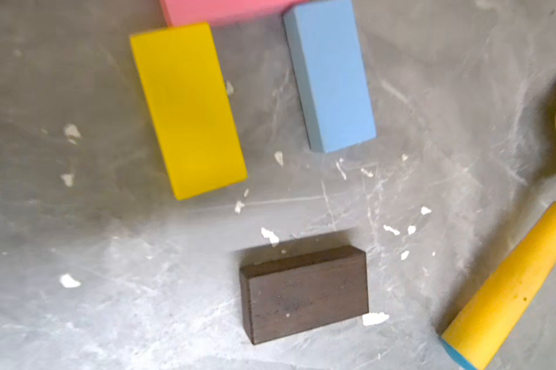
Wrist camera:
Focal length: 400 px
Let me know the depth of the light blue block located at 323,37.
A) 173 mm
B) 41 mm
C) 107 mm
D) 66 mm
A
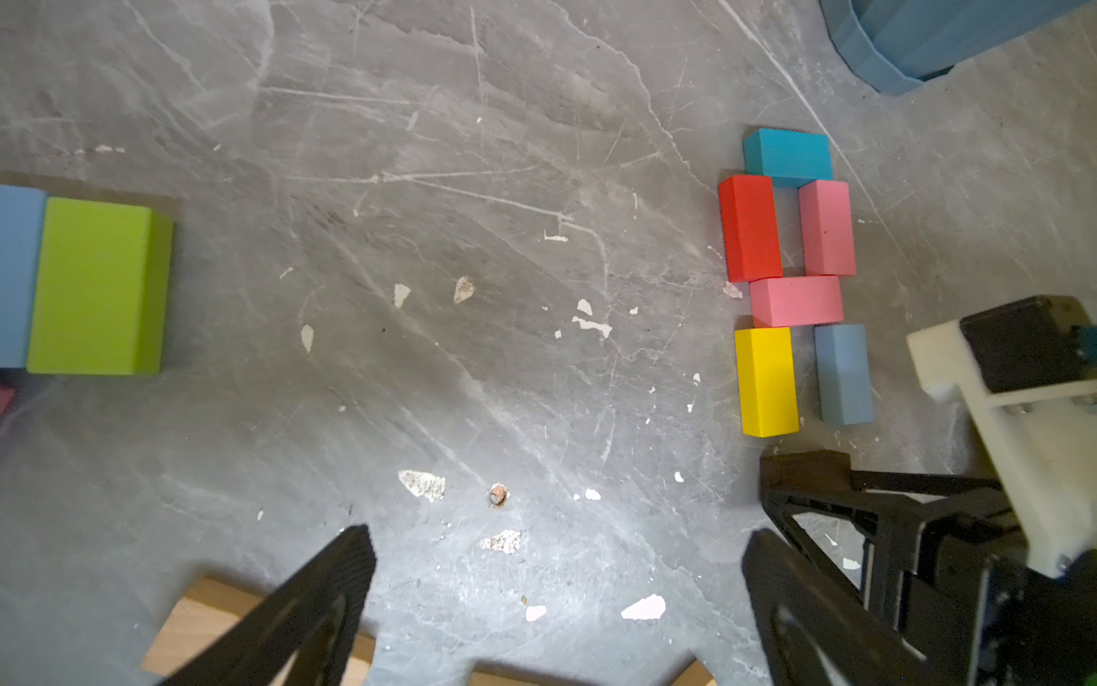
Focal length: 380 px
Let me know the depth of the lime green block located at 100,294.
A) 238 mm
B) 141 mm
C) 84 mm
B
